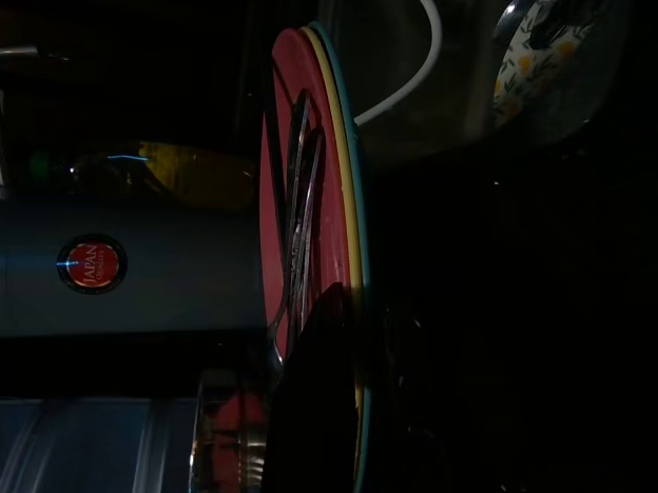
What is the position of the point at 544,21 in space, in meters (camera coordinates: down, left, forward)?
(-0.230, -0.220, 0.428)

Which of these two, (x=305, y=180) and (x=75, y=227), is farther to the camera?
(x=75, y=227)

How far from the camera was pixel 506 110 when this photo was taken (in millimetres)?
467

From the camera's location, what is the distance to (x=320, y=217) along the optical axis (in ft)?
0.51

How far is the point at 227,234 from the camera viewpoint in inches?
14.69

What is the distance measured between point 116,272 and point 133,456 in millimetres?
203

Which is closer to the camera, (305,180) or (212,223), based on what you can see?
(305,180)

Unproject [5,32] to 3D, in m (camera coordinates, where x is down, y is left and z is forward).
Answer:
(-0.239, 0.361, 0.463)

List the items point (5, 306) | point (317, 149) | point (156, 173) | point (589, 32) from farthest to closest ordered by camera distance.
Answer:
1. point (156, 173)
2. point (589, 32)
3. point (5, 306)
4. point (317, 149)

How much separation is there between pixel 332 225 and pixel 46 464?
393 millimetres

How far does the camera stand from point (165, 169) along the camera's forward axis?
48.7 centimetres

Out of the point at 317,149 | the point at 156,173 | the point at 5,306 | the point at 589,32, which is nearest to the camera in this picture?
the point at 317,149

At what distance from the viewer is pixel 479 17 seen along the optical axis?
494mm

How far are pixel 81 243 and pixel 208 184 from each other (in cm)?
19.8

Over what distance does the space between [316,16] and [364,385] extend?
0.48 metres

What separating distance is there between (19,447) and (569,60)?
0.62m

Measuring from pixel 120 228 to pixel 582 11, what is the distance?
0.46 meters

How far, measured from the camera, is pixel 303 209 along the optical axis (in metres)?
0.17

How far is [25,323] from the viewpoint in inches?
12.85

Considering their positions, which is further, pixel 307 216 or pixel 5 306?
pixel 5 306

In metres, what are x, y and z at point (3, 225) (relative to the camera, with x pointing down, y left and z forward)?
(-0.015, 0.245, 0.312)

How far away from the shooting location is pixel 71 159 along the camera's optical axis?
45.0 cm

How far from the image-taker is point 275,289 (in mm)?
285
